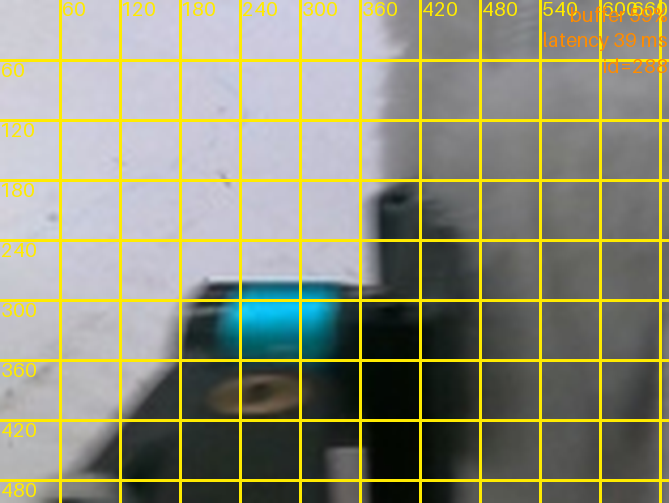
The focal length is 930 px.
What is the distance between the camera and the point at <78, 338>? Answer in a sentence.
The point at <78, 338> appears at a camera distance of 25.0 cm.
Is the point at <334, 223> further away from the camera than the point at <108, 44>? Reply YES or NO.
NO
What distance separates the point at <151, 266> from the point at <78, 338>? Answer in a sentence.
The straight-line distance between the point at <151, 266> and the point at <78, 338> is 3.6 cm.
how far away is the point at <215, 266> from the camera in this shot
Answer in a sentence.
Looking through the camera, the point at <215, 266> is about 28.3 cm away.
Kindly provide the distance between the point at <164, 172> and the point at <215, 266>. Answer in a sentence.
The segment joining the point at <164, 172> and the point at <215, 266> has a length of 5.2 cm.
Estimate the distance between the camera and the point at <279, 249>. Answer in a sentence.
The camera sees the point at <279, 249> at a depth of 29.7 cm.
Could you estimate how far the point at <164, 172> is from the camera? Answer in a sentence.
Measured from the camera, the point at <164, 172> is 31.9 cm away.
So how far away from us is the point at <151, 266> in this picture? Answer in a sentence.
Measured from the camera, the point at <151, 266> is 27.8 cm away.
